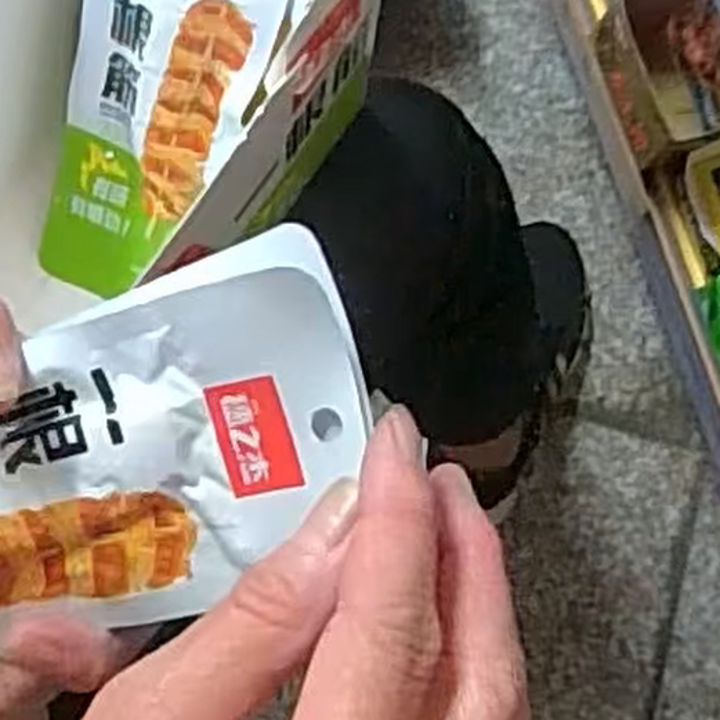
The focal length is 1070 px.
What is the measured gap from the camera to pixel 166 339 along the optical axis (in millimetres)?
238

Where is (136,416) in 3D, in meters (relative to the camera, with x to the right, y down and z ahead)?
(-0.050, 0.012, 0.242)

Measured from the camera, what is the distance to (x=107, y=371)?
24.2cm

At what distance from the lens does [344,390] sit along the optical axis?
23.4cm

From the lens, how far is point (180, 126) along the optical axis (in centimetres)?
38.8

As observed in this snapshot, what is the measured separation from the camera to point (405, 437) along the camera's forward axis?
0.730 ft

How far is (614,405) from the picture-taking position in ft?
2.964

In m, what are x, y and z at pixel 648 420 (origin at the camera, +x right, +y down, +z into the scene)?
(0.242, 0.048, 0.904)

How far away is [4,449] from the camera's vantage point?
244 mm

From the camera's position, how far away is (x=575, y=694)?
0.874 meters

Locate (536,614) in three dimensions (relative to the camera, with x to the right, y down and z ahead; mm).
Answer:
(142, 199, 880)

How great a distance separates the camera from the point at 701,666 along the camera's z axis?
2.881 ft
